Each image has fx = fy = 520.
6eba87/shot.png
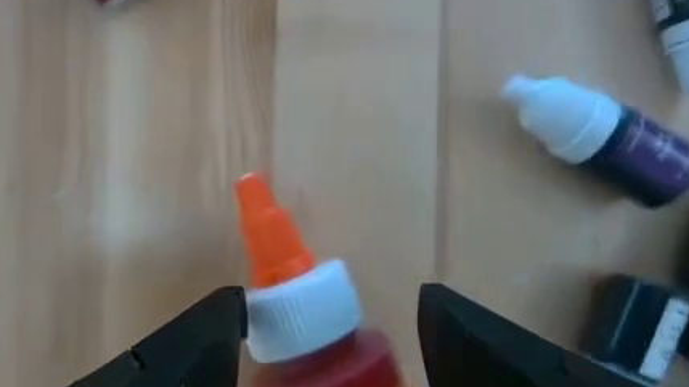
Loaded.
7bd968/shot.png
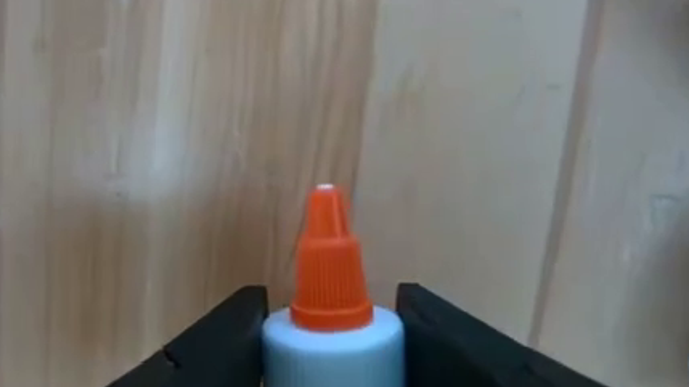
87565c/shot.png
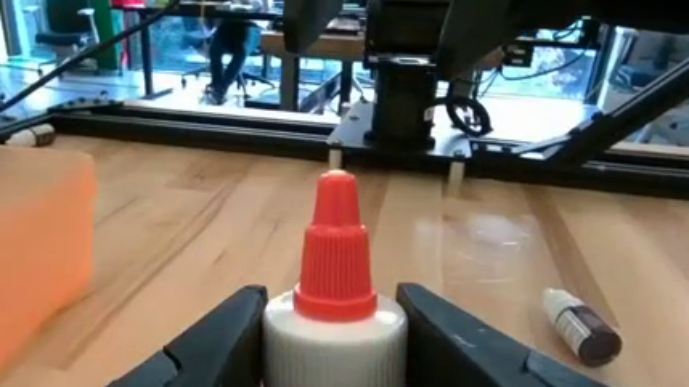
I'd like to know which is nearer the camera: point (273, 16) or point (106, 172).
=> In this photo, of point (273, 16) and point (106, 172), the one closer to the camera is point (106, 172).
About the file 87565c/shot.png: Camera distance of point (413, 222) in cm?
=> From the look of it, point (413, 222) is 37.7 cm from the camera.
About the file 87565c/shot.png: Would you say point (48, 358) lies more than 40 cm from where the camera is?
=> No.
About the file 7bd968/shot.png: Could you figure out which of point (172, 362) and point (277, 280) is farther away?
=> Of the two, point (172, 362) and point (277, 280), the farther is point (277, 280).
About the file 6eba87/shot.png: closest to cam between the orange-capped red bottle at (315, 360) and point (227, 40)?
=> Between the orange-capped red bottle at (315, 360) and point (227, 40), the one closer to the camera is the orange-capped red bottle at (315, 360).
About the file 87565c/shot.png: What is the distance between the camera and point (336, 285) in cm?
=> Point (336, 285) appears at a camera distance of 9.0 cm.
